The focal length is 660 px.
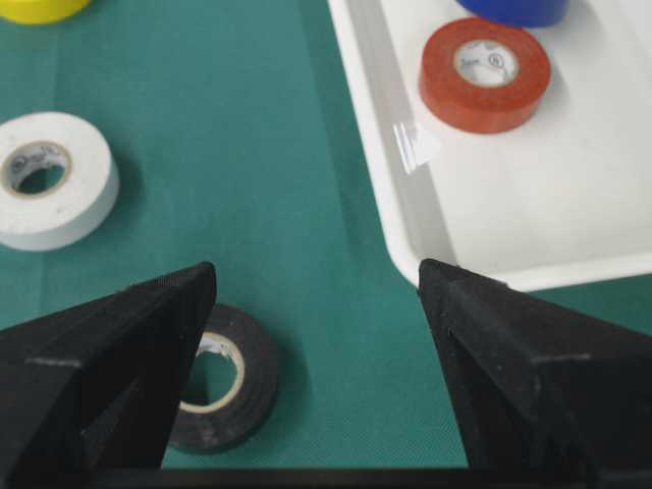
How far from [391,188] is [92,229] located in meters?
0.157

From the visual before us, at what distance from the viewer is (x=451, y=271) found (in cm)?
13.7

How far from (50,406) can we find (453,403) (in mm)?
79

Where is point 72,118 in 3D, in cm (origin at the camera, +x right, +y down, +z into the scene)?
(-13.7, -7.4, 36.2)

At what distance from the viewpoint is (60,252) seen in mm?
344

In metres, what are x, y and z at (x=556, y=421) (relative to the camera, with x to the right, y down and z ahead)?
(0.029, 0.021, 0.083)

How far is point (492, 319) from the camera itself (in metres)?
0.107

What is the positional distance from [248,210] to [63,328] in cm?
25.7

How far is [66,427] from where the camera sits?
8.8cm

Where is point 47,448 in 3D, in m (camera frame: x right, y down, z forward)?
(-0.035, 0.024, 0.083)

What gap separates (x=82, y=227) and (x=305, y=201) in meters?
0.117

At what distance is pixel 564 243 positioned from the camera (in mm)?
352

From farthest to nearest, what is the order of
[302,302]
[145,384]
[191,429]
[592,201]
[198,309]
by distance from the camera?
[592,201], [302,302], [191,429], [198,309], [145,384]

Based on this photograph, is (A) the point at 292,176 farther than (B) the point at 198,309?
Yes

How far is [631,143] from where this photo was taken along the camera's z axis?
0.384 m

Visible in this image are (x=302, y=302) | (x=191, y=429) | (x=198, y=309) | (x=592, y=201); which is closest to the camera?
(x=198, y=309)

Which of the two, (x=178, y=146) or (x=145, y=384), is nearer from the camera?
(x=145, y=384)

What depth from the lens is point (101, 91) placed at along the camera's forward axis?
39.3cm

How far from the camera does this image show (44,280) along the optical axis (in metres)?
0.336

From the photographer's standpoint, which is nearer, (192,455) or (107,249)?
(192,455)

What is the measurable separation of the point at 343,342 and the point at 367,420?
0.039m

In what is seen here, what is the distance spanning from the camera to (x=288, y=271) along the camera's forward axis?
1.119 feet

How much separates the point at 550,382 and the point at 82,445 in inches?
2.55
